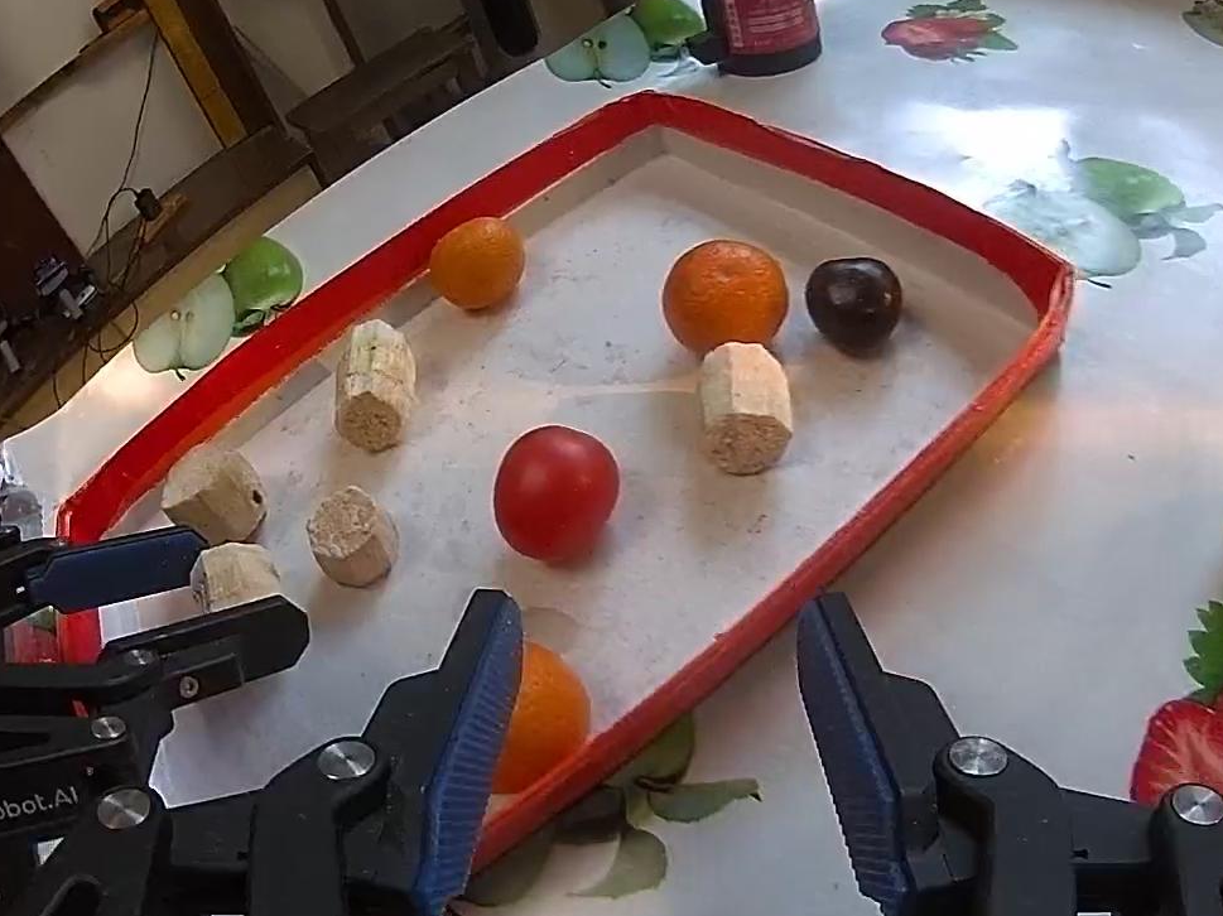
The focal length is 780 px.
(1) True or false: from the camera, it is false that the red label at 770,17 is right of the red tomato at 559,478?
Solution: false
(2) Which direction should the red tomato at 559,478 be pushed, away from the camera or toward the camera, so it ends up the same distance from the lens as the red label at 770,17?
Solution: away from the camera
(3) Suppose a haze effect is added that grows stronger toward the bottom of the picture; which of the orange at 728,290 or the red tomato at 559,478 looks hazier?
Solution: the red tomato
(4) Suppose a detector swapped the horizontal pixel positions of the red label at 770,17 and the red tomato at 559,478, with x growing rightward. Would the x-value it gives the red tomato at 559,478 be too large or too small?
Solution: too large
